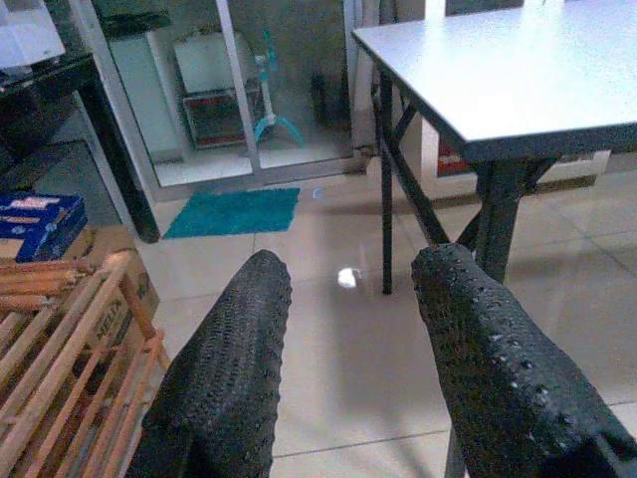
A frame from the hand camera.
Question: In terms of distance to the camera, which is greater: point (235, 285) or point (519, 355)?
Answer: My answer is point (235, 285).

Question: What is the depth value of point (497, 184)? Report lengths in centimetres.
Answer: Roughly 34.9 cm from the viewpoint.

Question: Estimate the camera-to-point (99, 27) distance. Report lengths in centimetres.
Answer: It's about 128.4 cm away.

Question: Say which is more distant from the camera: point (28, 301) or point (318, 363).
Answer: point (318, 363)

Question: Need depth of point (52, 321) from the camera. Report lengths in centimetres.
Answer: Roughly 59.0 cm from the viewpoint.

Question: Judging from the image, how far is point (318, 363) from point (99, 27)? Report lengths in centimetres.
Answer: Roughly 124.4 cm.

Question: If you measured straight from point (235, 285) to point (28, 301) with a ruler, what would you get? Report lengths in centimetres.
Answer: It comes to 63.6 cm.

